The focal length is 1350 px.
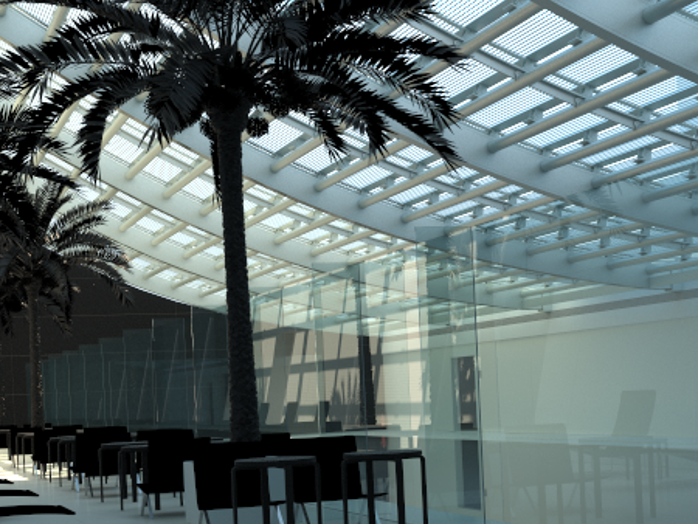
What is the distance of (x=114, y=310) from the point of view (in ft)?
145

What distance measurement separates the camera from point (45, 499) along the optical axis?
18786 mm

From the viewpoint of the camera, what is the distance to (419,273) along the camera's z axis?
36.9 ft

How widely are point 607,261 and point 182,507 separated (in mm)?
8462

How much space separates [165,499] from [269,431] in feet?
7.06

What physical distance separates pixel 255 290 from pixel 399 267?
4.01m

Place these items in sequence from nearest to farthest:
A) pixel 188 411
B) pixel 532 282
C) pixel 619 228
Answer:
pixel 619 228
pixel 532 282
pixel 188 411

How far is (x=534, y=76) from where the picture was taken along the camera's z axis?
59.3ft

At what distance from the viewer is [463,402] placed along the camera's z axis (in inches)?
443

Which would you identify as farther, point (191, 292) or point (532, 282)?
point (191, 292)

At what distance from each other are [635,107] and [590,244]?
395 inches

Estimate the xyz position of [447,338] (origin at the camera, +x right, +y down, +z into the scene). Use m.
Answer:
(0.82, 0.65, 11.26)

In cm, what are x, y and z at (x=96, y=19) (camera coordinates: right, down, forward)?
(-267, -255, 1477)

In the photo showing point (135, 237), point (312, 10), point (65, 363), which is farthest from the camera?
point (135, 237)

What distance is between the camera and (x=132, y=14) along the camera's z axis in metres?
13.9

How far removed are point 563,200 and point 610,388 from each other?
4.86 feet

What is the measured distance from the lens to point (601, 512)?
30.8 feet

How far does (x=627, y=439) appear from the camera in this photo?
905 centimetres

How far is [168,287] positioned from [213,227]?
1224 cm

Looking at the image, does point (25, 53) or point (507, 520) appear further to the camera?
point (25, 53)

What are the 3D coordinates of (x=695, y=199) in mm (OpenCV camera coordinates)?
(2122, -378, 8319)

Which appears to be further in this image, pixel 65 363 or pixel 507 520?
pixel 65 363

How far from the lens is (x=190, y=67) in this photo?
42.1ft
